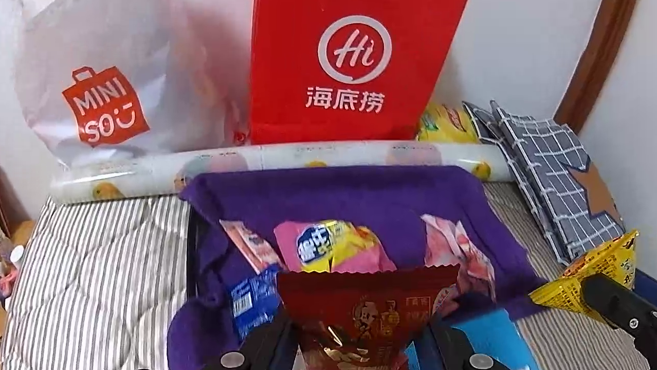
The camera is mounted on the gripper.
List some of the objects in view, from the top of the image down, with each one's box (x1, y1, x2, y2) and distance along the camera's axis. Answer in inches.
1. gray checkered fabric: [491, 102, 626, 261], 19.6 in
2. white plastic roll: [50, 140, 513, 204], 11.5 in
3. pink snack bag: [421, 214, 496, 315], 11.4 in
4. pink snack bag: [220, 220, 286, 274], 10.0 in
5. pink snack bag: [274, 220, 396, 273], 9.6 in
6. blue package: [230, 264, 281, 343], 9.1 in

